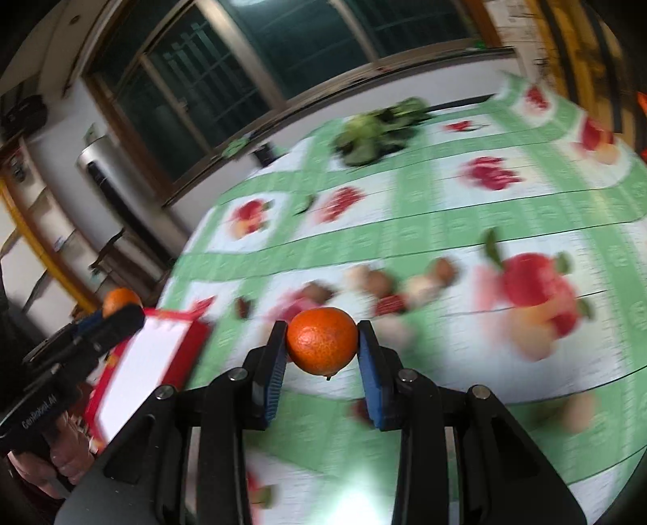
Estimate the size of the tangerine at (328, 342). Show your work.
Physical span ≈ 3.3 cm
Edge pixels: (287, 331), (356, 350)
Span in the image = √((356 - 287)² + (350 - 331)²) = 72 px
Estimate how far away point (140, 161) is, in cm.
155.5
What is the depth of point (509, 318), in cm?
13.0
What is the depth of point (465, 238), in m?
0.196
